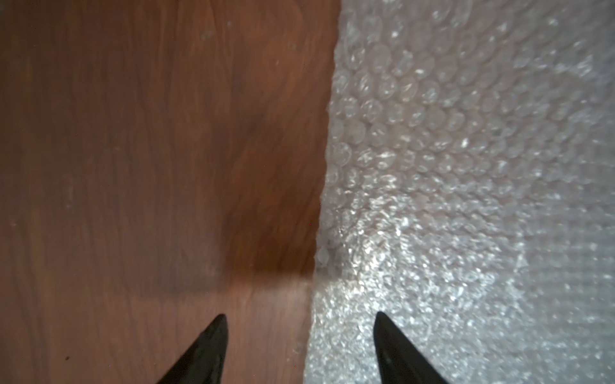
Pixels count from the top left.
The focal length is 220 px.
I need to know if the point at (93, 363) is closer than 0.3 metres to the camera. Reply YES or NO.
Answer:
YES
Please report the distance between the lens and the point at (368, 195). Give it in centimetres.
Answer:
about 10.2 centimetres
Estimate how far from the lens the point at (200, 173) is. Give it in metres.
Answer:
about 0.095 metres
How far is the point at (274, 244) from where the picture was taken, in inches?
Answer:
about 4.1 inches
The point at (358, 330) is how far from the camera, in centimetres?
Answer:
about 12.0 centimetres
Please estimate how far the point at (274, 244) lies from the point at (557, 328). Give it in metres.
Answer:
about 0.179 metres
